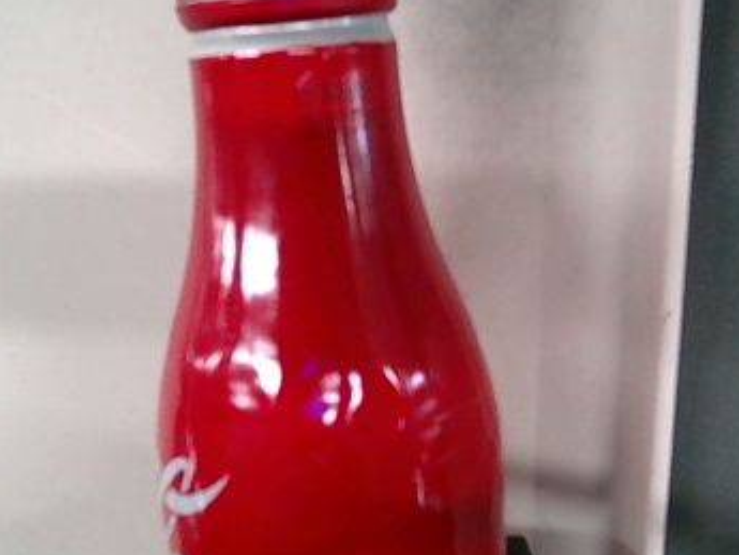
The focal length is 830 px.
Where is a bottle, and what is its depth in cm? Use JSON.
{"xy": [330, 425], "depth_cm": 10.4}
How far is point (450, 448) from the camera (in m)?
0.11
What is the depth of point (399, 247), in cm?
10.8
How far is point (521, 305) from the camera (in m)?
0.16
